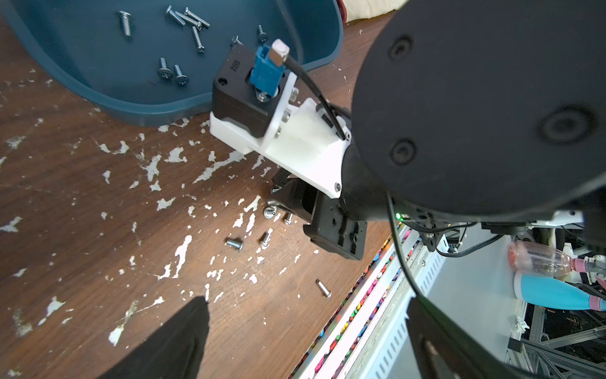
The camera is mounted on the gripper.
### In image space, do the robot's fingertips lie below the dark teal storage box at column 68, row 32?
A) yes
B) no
A

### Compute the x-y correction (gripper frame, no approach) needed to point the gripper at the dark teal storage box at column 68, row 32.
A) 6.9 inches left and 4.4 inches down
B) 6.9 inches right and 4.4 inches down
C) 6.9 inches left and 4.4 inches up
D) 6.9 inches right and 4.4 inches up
C

